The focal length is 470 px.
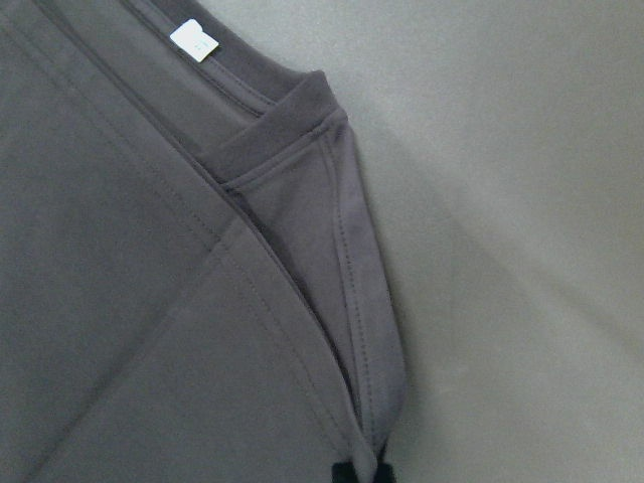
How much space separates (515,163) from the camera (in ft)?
0.611

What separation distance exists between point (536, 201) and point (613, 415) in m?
0.087

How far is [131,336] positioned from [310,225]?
0.095 m

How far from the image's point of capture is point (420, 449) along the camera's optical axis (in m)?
0.189

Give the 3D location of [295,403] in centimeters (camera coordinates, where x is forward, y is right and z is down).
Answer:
(18.9, -1.1, 6.6)

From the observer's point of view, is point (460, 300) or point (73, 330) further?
point (73, 330)

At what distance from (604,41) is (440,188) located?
0.085m

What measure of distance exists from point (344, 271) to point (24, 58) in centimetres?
18.2

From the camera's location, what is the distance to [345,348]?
0.186 meters

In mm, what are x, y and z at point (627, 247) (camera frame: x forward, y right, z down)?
(179, 117, 3)

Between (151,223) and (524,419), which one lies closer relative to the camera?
(524,419)

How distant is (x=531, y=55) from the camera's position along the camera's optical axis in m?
0.186

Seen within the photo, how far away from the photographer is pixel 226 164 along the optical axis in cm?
20.3

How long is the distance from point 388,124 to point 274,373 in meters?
0.115

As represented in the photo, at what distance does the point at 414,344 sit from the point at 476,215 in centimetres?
5.8

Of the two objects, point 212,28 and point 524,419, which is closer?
point 524,419

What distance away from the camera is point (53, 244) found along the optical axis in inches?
8.47

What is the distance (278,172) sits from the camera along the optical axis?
0.654 ft

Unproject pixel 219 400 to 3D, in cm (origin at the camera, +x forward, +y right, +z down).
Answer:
(19.9, -4.4, 6.9)

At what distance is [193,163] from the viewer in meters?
0.205

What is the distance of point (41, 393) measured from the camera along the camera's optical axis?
8.47 inches
